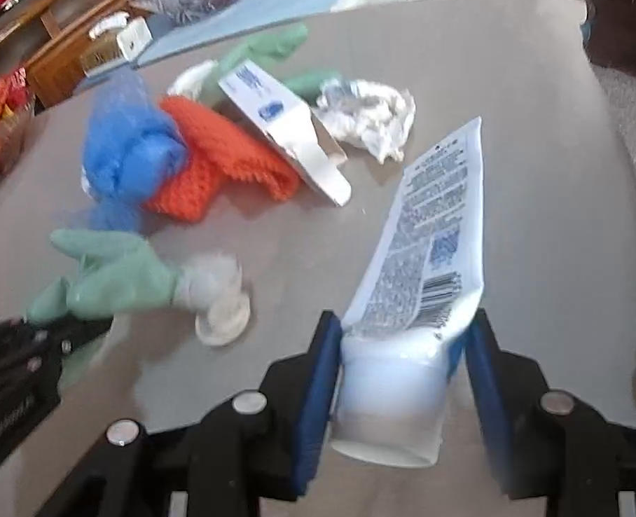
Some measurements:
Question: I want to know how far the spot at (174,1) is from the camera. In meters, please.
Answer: 0.582 meters

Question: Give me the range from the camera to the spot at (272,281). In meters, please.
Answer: 0.244 meters

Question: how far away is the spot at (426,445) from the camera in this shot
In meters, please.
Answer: 0.100 meters

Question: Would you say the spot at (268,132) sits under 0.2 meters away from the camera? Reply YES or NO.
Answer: NO

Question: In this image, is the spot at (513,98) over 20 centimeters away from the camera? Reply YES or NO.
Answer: YES

